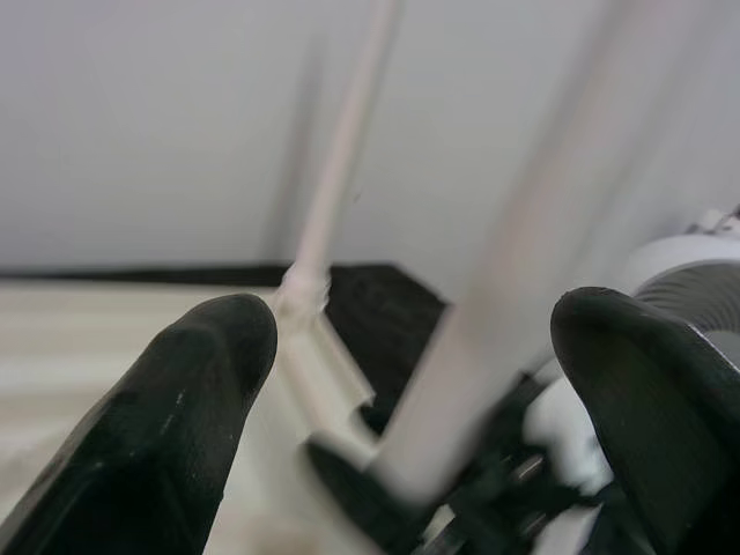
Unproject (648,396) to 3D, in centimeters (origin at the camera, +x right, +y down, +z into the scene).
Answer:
(4.2, 1.9, 7.4)

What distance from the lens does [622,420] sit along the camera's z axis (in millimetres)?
81

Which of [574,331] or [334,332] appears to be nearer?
[574,331]

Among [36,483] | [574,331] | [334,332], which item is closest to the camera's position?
[36,483]

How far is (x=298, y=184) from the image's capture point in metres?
0.558

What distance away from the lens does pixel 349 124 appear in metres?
0.428

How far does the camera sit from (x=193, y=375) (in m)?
0.065

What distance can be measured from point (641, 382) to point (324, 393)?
0.371 m

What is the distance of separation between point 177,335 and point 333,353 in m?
0.394

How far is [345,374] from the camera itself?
17.38 inches

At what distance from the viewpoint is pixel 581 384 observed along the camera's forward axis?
0.096 m

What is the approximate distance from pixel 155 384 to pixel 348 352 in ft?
1.478

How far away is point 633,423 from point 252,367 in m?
0.068

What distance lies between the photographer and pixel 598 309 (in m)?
0.089

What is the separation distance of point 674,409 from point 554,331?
0.038 meters

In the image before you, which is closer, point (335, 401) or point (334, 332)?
point (335, 401)

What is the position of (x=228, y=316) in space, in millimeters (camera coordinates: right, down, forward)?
(-27, 7, 84)

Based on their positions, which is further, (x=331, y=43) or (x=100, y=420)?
(x=331, y=43)

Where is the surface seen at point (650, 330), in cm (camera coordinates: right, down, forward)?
(4.3, 0.9, 7.6)

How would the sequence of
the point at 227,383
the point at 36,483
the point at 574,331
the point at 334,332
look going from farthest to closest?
the point at 334,332, the point at 574,331, the point at 227,383, the point at 36,483

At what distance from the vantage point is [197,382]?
6.5 centimetres

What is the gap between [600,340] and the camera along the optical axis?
3.45 inches
